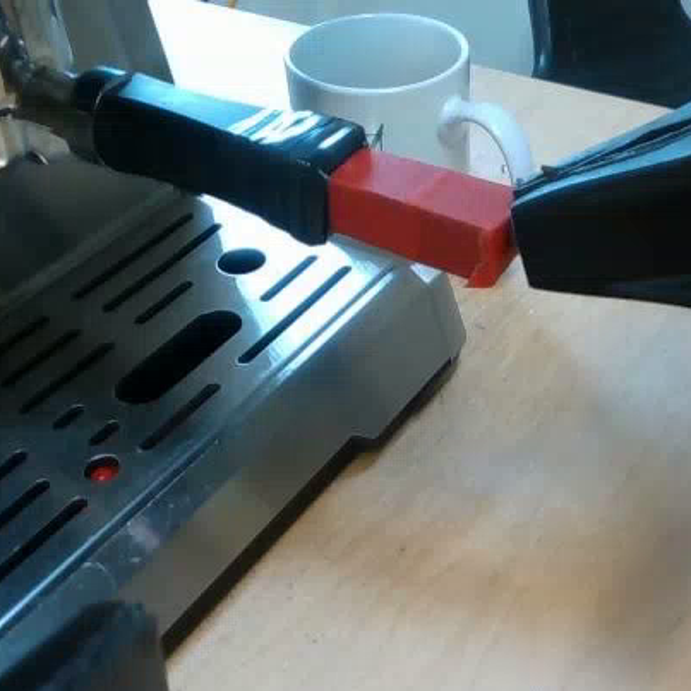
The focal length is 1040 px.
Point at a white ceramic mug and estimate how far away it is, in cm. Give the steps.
Location: (390, 72)
Edge pixels: (286, 53), (502, 109)
Span in pixels = sqrt((502 - 286)**2 + (109 - 53)**2) = 223 px
Real span ~ 10.1 cm
Depth = focal length * real span / span in pixels = 1040 * 10.1 / 223 = 47.1 cm
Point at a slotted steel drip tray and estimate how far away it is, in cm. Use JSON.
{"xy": [103, 444], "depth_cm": 33.1}
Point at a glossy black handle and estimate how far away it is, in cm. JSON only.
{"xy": [268, 162], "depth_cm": 25.3}
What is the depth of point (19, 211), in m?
0.381
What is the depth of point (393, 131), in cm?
43.9
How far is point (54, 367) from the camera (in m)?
0.360
